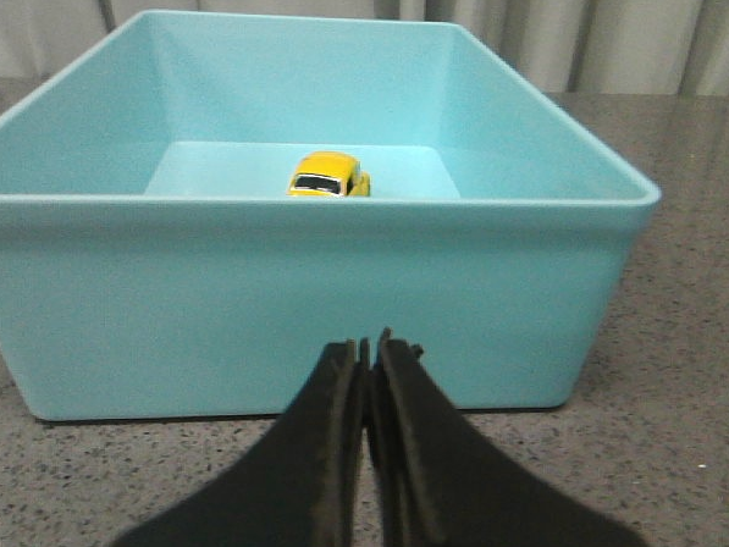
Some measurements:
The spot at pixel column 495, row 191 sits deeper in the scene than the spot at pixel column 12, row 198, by 6.9 inches.
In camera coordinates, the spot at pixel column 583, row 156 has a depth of 9.7 inches.
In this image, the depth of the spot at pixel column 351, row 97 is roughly 18.6 inches.
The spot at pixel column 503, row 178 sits 13.3 inches from the camera.
